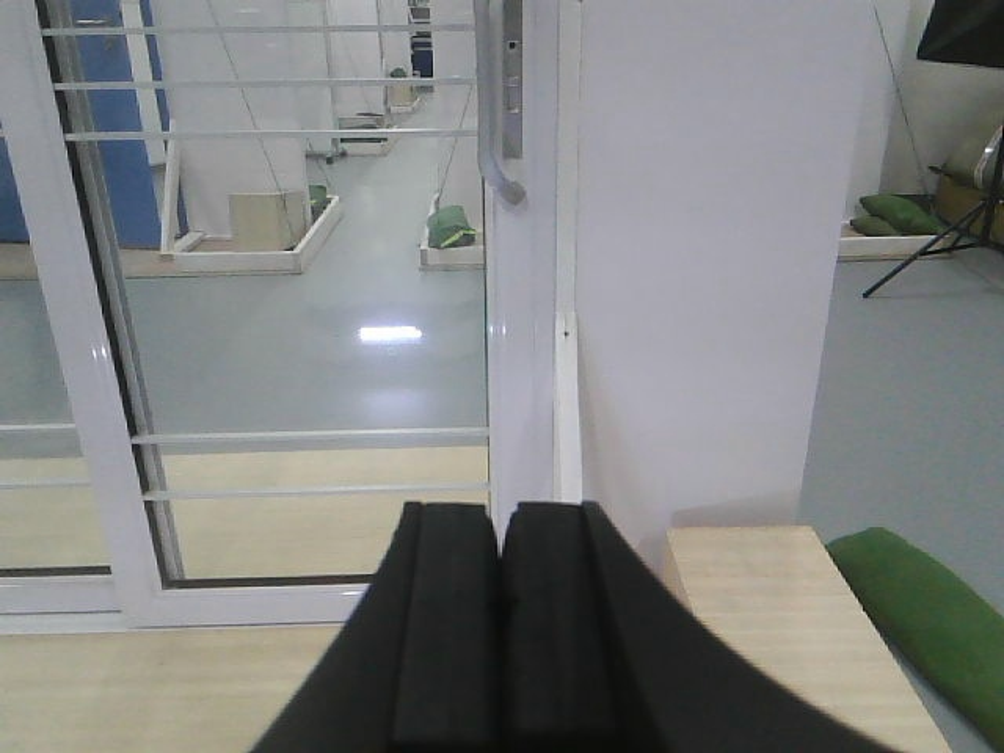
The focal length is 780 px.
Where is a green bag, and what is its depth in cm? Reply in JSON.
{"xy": [451, 231], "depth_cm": 113.7}
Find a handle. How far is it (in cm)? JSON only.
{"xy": [490, 93], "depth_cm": 101.7}
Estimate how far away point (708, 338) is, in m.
1.199
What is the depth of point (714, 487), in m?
1.291
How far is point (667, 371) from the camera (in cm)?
121.6
